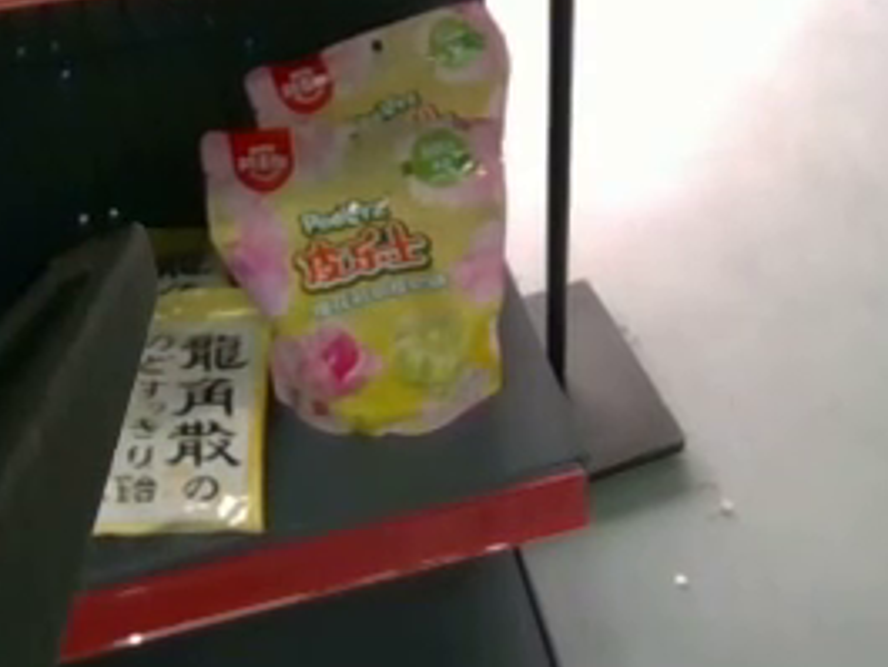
Let's figure out how wide the yellow packet near (350,216) is.
15.4 cm

